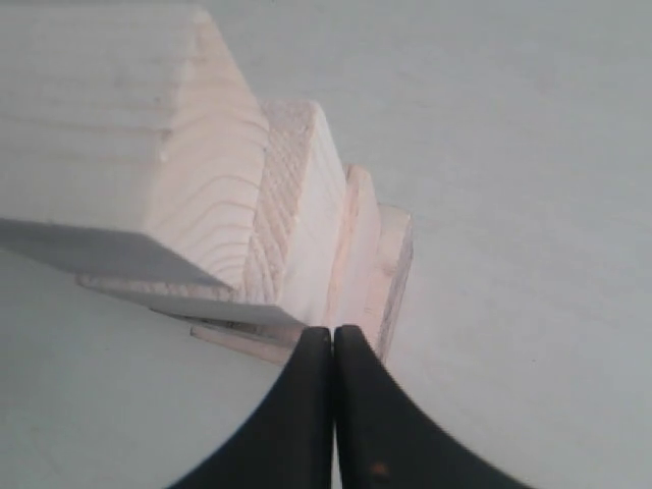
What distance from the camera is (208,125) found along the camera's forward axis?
3.36 inches

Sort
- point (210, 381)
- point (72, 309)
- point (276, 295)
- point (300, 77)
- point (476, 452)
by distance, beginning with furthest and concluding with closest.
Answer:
point (300, 77), point (72, 309), point (210, 381), point (476, 452), point (276, 295)

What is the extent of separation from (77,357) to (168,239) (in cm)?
27.4

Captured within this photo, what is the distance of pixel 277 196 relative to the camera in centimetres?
11.0

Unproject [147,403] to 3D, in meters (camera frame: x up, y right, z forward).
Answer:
(-0.103, -0.102, 0.291)

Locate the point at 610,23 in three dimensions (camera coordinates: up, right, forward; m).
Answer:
(0.127, 0.181, 0.320)

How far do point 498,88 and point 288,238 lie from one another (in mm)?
258

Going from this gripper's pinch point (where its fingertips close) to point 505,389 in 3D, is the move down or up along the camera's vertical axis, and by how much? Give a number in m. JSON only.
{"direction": "down", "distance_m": 0.052}

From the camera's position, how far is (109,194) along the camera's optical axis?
72mm

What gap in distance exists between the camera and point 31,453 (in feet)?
0.962

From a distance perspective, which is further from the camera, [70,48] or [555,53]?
[555,53]

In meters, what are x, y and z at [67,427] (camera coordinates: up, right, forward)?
(-0.118, -0.149, 0.295)

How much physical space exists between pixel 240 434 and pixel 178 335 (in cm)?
24.1

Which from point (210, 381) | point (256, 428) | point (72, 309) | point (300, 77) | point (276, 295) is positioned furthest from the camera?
point (300, 77)

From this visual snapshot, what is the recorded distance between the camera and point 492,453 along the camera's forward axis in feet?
0.835

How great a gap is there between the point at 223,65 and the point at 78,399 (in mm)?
278

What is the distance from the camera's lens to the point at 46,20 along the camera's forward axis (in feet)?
0.278

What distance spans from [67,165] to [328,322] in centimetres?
9.2

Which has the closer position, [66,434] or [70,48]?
[70,48]

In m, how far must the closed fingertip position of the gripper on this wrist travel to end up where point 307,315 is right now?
0.015

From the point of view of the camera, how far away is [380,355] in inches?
9.23

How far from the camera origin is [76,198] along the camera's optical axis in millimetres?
73

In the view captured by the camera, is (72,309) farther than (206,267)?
Yes

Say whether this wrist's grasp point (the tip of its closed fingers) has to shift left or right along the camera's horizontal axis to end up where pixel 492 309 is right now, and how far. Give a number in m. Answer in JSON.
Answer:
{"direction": "right", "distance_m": 0.091}

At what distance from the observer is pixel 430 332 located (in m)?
0.278

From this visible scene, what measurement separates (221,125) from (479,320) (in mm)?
223

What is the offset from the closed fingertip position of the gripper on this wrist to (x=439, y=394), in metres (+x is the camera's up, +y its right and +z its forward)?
(-0.057, 0.059, 0.147)
